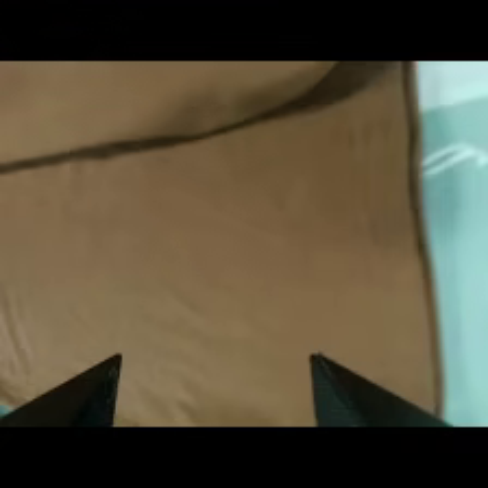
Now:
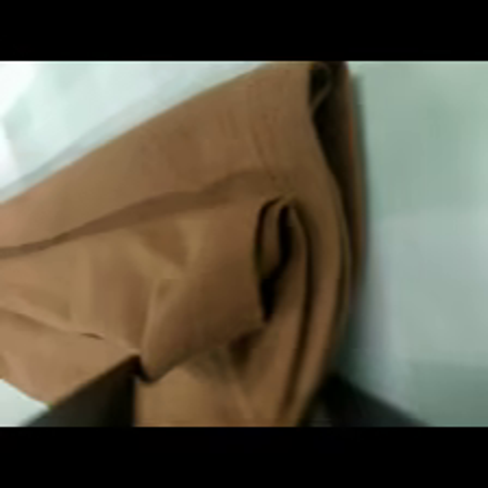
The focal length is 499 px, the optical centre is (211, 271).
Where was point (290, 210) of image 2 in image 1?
out of view
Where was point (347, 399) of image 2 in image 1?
on the gripper
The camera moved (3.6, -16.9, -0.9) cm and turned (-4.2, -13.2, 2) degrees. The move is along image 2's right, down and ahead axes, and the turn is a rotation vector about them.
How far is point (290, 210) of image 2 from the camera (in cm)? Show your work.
In image 1: out of view, so can't triangulate
Estimated depth ≈ 14.0 cm
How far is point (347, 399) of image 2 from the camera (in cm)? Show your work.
In image 1: it moves with the camera, so can't triangulate
Estimated depth ≈ 14.9 cm
